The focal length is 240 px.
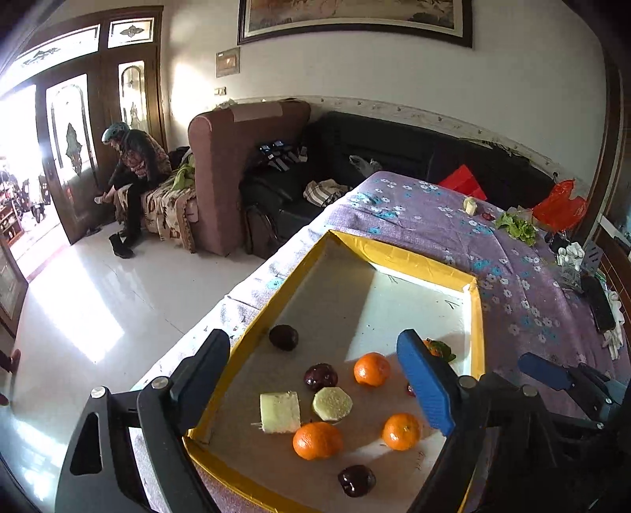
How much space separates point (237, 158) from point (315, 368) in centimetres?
125.8

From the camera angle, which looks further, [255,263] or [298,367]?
[255,263]

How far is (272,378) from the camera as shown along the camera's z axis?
0.212 meters

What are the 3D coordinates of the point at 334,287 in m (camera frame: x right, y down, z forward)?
(0.026, 0.028, 0.311)

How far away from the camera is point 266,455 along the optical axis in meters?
0.153

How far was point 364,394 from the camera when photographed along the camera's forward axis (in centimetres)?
20.3

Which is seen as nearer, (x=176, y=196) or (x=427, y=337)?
(x=427, y=337)

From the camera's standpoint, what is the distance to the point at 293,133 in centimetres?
151.2

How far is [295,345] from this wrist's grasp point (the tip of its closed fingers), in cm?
11.5

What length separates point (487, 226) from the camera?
483 millimetres

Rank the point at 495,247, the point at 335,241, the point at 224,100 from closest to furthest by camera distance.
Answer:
the point at 335,241
the point at 495,247
the point at 224,100

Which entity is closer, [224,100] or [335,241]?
[335,241]

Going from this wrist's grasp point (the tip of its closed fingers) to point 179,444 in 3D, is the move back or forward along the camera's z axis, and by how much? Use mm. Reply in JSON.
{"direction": "back", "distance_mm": 86}

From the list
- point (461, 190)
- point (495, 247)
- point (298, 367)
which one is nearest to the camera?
point (298, 367)

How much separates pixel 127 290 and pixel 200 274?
562 mm

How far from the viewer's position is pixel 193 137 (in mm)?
1006

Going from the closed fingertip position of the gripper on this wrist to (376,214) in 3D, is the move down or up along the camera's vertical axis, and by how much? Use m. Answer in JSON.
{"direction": "up", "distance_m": 0.137}

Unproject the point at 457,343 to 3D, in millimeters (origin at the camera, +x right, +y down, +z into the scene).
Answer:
(174, 94, 247)

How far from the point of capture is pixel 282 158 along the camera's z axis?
1.313 meters

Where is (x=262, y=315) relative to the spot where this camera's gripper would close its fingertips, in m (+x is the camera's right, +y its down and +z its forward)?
(-0.049, 0.013, 0.093)

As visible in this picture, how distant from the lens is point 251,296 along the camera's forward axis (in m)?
0.286

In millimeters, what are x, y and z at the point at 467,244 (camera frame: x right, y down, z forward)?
(308, -42, 417)

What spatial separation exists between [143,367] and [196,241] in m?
0.901

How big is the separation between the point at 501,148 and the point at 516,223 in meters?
1.220

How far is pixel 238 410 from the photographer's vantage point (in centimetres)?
18.2

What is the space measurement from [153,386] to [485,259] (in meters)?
0.503

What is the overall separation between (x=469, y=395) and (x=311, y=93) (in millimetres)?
2029
